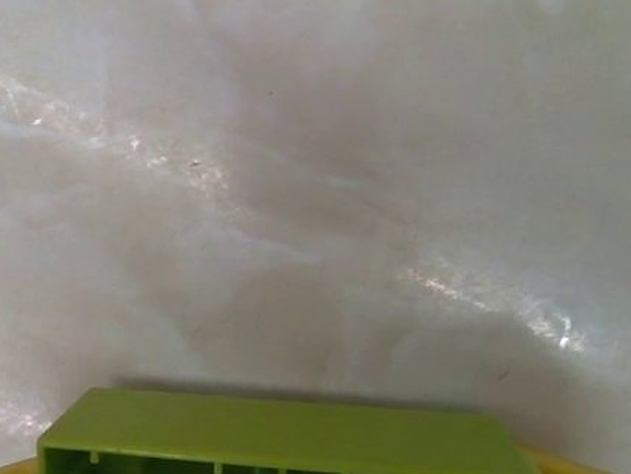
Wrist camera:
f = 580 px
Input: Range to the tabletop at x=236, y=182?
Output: Roughly 9.0 centimeters.
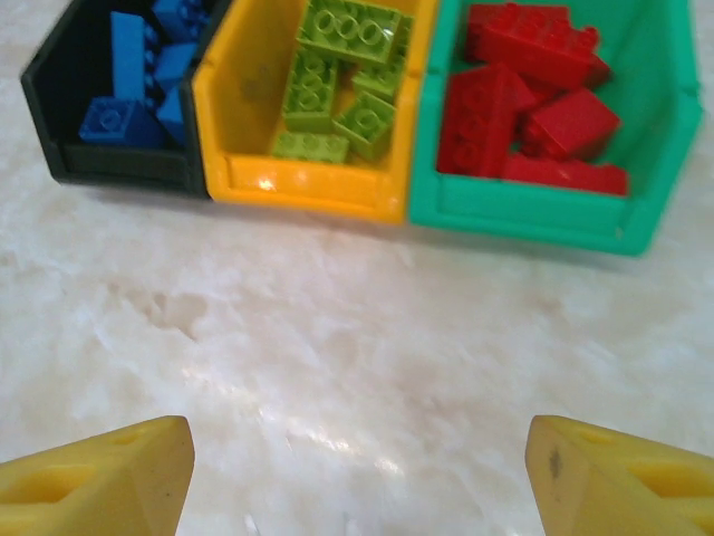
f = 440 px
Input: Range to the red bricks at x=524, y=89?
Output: Roughly 25.6 centimeters.
